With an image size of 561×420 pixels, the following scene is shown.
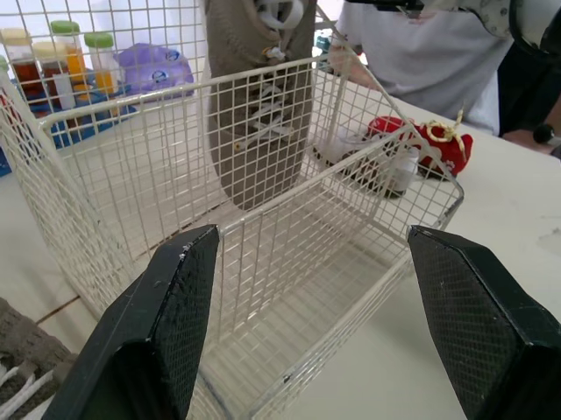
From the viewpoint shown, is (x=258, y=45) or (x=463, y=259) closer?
(x=463, y=259)

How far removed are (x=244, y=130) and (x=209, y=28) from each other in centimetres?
8.2

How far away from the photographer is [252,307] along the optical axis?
305 mm

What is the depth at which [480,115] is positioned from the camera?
3.049 feet

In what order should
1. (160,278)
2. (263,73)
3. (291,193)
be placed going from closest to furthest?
(160,278), (291,193), (263,73)

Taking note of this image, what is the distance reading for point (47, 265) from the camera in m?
0.32

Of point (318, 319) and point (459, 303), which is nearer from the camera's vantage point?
point (459, 303)

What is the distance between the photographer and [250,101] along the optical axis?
0.28 metres

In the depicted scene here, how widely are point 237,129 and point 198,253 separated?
0.23 metres

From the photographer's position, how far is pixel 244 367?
264mm

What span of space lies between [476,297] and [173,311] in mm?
58

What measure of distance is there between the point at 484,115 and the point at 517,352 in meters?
1.05

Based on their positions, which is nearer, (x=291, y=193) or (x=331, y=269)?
(x=291, y=193)

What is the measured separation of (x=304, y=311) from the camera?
1.015 feet

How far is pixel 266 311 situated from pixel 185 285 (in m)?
0.25

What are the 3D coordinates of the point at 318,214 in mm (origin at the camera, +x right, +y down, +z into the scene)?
(44, 8, 403)

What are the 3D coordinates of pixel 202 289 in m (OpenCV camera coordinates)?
(-0.019, 0.020, 0.083)

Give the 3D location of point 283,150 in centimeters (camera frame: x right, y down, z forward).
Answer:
(0.3, -5.4, 32.9)

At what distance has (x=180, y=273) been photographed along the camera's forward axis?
0.07 metres

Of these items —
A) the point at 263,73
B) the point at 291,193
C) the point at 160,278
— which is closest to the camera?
the point at 160,278

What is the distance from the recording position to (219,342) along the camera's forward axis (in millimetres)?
279

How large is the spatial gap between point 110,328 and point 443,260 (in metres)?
0.07

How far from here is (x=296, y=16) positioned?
0.24 metres
